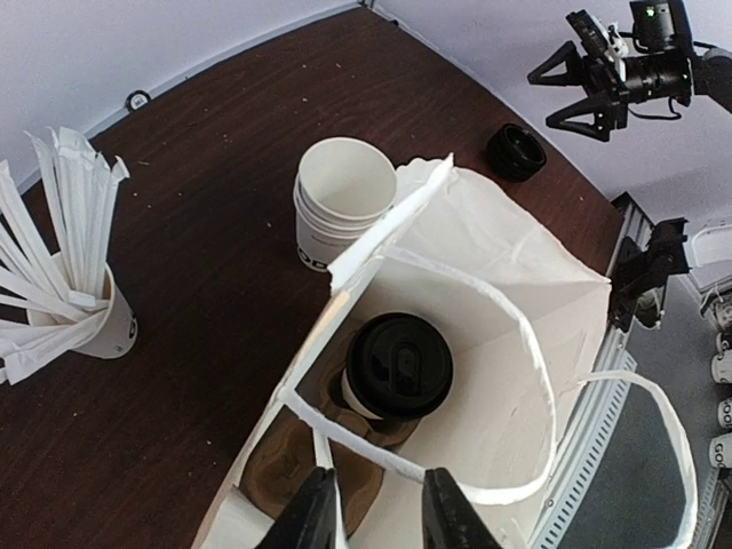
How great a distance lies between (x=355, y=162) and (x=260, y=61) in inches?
14.43

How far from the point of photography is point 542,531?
38.7cm

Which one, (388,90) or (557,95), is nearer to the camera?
(388,90)

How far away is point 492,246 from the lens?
213 mm

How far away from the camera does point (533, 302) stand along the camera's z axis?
234 mm

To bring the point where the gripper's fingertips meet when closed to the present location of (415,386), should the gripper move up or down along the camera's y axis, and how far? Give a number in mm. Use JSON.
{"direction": "down", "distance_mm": 23}

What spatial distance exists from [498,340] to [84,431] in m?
0.411

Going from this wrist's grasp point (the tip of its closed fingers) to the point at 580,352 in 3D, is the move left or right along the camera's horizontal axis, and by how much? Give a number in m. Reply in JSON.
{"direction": "right", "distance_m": 0.107}

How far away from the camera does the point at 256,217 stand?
436mm

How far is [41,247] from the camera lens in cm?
22.8

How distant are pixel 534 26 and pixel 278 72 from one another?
473 mm

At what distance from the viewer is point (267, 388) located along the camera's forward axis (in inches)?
14.67

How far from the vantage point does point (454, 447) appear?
261 millimetres

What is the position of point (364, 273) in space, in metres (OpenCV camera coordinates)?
(-0.005, -0.005, 0.164)

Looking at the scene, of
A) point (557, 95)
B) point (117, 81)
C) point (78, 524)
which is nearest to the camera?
point (78, 524)

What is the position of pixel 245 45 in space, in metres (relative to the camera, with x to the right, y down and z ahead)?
(-0.224, -0.413, 0.545)

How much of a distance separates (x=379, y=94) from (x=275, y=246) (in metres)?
0.323

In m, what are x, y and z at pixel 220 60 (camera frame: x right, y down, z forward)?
(-0.254, -0.369, 0.519)

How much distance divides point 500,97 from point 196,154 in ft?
1.984

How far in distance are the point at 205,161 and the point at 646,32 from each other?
0.568m

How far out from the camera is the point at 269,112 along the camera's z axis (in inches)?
19.68

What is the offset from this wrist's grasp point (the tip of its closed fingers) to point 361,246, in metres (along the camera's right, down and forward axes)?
(-0.007, -0.069, 0.059)

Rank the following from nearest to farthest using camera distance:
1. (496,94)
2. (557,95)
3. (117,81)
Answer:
(117,81), (557,95), (496,94)

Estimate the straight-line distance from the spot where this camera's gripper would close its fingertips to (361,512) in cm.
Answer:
25.1

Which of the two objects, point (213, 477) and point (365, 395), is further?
point (213, 477)

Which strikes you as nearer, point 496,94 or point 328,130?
point 328,130

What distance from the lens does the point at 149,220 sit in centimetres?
39.8
